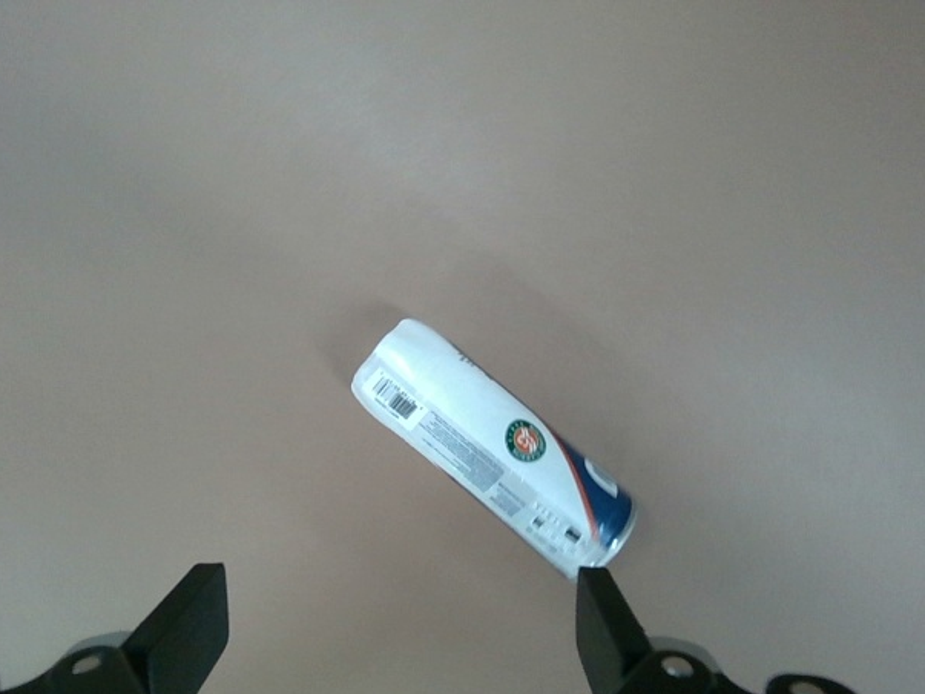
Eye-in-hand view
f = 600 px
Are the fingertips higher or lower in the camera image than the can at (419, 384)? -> lower
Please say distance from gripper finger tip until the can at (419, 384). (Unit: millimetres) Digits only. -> 237
